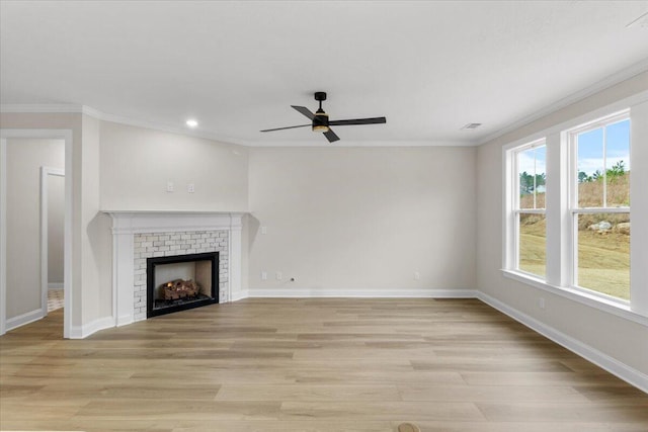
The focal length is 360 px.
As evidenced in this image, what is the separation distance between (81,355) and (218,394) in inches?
67.3

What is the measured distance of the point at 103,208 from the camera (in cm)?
429

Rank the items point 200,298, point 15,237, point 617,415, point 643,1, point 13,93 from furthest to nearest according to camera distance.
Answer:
point 200,298 > point 15,237 > point 13,93 > point 617,415 > point 643,1

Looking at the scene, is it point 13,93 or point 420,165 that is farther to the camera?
point 420,165

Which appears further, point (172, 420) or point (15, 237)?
point (15, 237)

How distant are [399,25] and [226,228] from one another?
406 cm

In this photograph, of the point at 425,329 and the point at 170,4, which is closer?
the point at 170,4

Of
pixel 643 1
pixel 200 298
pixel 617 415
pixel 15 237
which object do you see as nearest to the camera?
pixel 643 1

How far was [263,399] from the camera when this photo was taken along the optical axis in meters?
2.63

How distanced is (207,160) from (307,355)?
3.33 m

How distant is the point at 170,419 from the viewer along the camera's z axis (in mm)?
2367

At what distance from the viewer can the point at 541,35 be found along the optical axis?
2.39 meters

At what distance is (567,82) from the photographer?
3203 millimetres

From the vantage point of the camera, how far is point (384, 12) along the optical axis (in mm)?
2123

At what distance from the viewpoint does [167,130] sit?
193 inches

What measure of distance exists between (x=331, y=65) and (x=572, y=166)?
2.78m

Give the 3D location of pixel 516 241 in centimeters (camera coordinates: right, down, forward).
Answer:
(264, 35, 489)

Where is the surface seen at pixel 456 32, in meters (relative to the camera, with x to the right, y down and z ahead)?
(0.88, -1.21, 2.36)

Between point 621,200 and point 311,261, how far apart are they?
4.02 metres

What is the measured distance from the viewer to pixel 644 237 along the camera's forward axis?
2.79 m

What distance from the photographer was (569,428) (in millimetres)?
2266

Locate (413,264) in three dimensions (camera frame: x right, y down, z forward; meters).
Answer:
(1.47, 0.80, 5.84)

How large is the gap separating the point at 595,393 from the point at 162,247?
4.86 m
